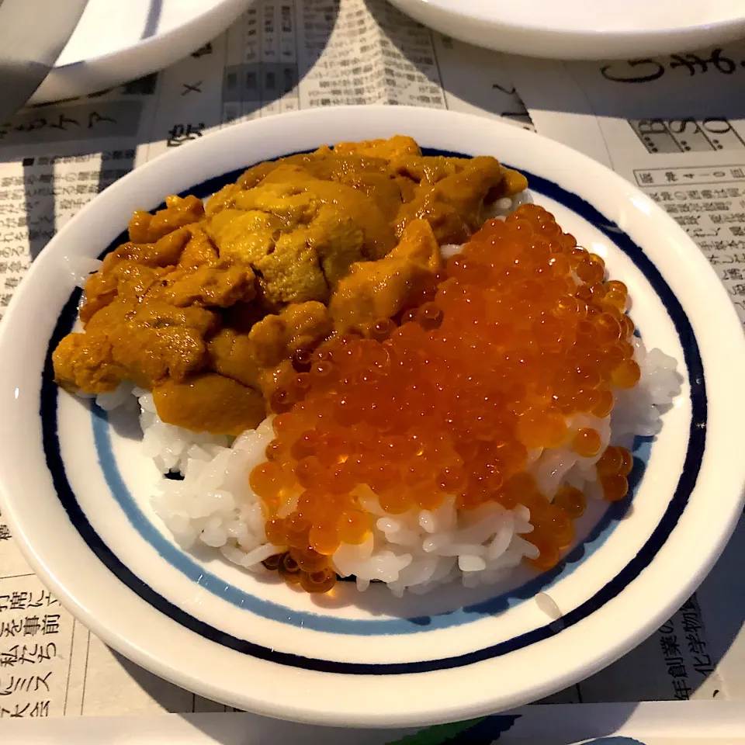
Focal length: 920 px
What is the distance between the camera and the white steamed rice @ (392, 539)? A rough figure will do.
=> Approximately 22 cm
